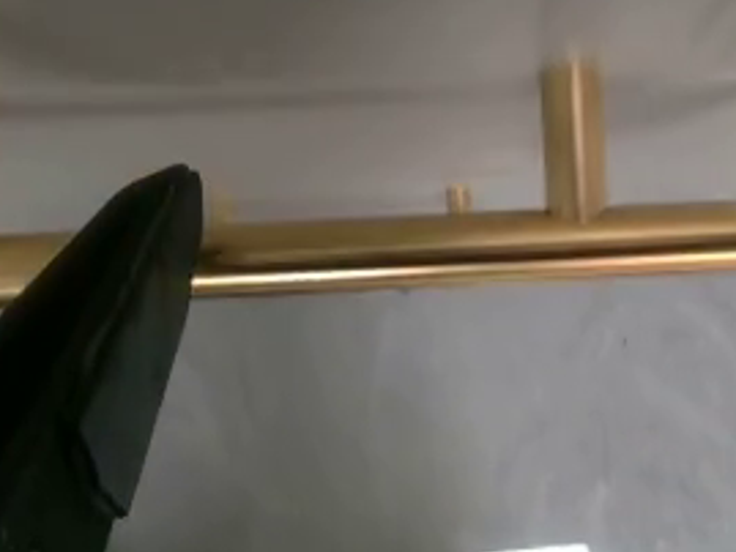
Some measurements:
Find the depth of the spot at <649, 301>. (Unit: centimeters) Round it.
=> 55 centimeters
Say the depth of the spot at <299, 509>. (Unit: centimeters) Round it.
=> 55 centimeters
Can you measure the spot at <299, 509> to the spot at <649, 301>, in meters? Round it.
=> 0.25 meters
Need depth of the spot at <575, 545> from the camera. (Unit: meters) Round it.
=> 0.56 meters
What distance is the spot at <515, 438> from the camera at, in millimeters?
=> 553 millimeters
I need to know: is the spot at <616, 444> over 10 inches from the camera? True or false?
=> true
